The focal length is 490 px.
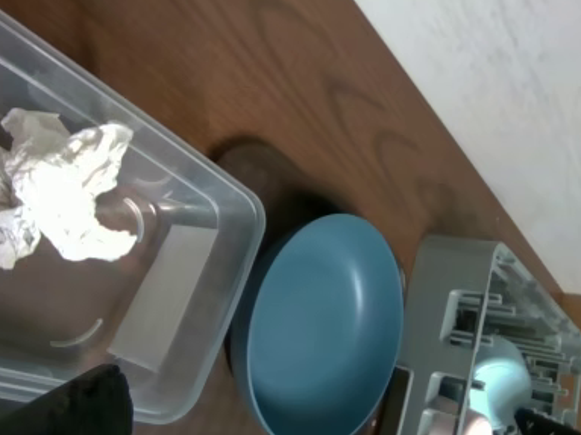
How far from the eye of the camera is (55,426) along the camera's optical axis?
79mm

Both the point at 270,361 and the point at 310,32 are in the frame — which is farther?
the point at 310,32

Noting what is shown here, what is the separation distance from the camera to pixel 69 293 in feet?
1.062

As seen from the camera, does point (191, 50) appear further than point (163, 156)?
Yes

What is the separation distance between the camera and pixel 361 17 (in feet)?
1.716

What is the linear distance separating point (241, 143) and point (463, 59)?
28.5cm

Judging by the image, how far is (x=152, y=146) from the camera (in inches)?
10.53

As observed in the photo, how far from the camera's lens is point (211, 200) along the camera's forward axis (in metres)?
0.308

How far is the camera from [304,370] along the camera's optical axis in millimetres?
463

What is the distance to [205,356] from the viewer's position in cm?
27.7

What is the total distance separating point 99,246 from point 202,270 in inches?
2.42

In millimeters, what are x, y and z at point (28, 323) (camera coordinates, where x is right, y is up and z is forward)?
(-151, -62, 309)

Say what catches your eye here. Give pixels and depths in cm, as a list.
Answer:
- crumpled white tissue (29, 190): 24.0 cm

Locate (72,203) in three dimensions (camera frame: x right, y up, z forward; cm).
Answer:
(-10.3, 0.7, 25.0)

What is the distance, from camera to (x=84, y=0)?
328 mm

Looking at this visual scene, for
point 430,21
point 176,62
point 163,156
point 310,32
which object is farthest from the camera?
point 430,21

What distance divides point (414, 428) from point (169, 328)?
0.335 meters

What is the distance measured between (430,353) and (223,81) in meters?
0.362
